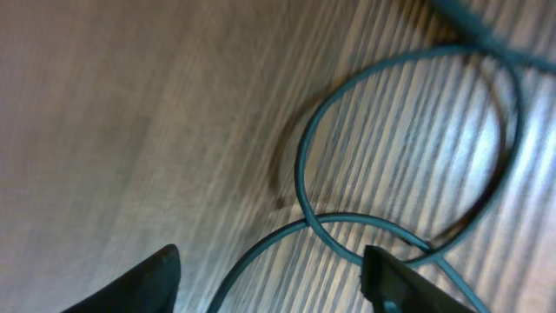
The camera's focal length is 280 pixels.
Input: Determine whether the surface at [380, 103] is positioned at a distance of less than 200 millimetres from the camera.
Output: Yes.
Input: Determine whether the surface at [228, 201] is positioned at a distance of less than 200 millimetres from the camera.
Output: Yes.
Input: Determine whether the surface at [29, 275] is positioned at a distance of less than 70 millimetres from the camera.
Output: No.
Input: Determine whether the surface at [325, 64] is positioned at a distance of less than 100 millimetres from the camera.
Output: No.
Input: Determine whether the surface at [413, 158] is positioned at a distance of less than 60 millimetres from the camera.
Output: No.
